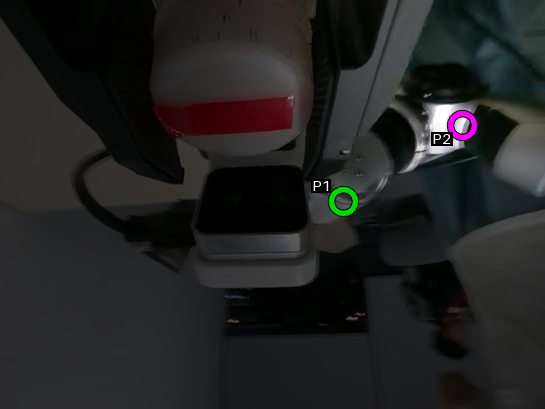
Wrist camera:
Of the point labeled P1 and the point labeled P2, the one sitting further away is the point labeled P2.
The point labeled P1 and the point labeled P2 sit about 14.3 centimetres from each other.
